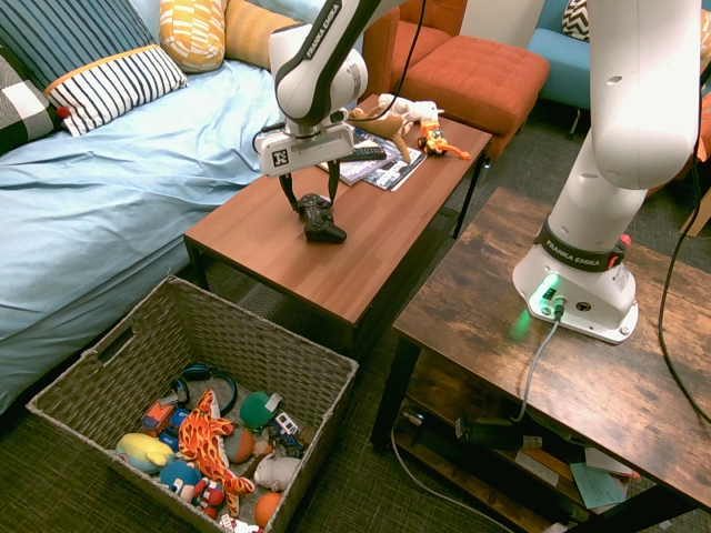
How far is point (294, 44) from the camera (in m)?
0.729
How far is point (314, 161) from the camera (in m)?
0.886
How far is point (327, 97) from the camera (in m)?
0.664
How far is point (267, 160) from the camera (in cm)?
83.6
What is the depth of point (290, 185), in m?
0.897
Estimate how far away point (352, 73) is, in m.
0.716
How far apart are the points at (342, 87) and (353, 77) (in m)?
0.038
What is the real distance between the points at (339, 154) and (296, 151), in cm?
9.7
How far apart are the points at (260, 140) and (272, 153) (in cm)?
3.3
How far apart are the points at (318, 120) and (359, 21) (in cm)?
15.8
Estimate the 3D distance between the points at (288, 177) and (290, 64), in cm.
26.2
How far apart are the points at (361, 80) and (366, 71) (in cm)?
2.0
